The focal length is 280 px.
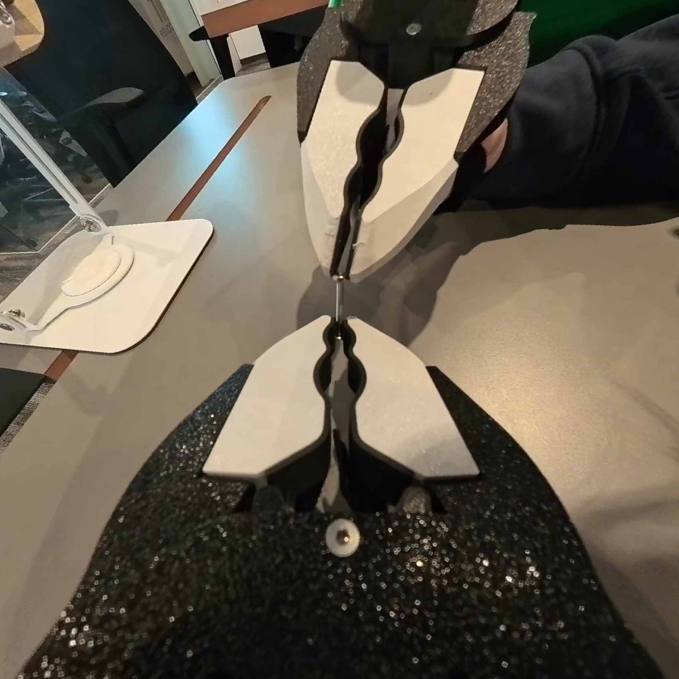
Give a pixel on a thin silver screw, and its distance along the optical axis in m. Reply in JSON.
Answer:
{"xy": [338, 299], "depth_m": 0.131}

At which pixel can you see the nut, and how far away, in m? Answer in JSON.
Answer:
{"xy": [341, 275], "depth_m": 0.116}

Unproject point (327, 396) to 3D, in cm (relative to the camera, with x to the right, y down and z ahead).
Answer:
(-0.7, 3.2, 15.8)

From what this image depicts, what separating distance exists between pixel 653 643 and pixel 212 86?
4.534 metres

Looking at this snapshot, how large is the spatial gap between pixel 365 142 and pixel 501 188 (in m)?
0.140

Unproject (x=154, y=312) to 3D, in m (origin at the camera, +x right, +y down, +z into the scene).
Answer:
(-0.160, -0.024, 0.246)

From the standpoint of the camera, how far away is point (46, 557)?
0.158 metres

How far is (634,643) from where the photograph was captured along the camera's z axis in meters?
0.042

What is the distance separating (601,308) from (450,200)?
12.7 centimetres

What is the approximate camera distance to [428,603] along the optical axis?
4.3 cm

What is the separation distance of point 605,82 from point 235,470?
0.872 feet

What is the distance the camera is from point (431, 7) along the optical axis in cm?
11.6

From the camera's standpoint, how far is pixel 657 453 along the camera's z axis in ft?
0.408

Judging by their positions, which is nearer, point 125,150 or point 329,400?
point 329,400

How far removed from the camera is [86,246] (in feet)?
1.098

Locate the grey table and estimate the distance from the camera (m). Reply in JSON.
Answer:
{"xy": [514, 331], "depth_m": 0.169}

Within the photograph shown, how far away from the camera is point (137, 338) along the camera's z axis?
233 mm

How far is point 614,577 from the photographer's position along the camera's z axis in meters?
0.108

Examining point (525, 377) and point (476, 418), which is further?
point (525, 377)

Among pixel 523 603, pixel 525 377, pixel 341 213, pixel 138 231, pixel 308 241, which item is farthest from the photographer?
pixel 138 231
